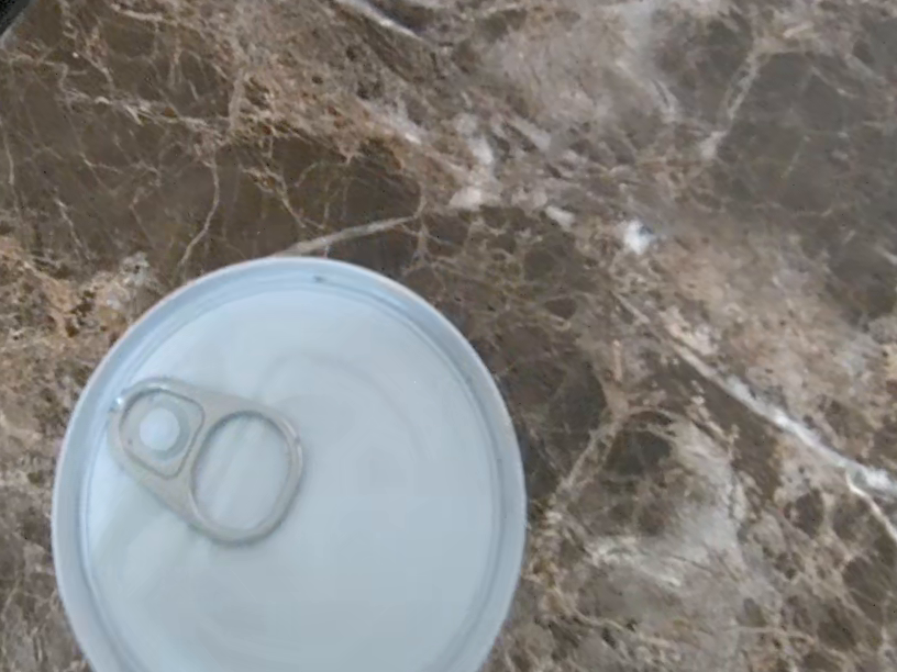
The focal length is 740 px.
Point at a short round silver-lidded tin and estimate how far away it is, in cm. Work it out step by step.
Location: (287, 522)
Edge pixels: (52, 518), (527, 518)
Size in pixels = 527 − 52 = 475 px
Actual size ≈ 7.5 cm
Depth = focal length × actual size ÷ size in pixels = 740 × 7.5 ÷ 475 = 11.7 cm
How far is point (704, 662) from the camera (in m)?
0.171
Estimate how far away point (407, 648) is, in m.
0.114
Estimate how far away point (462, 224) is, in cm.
19.2
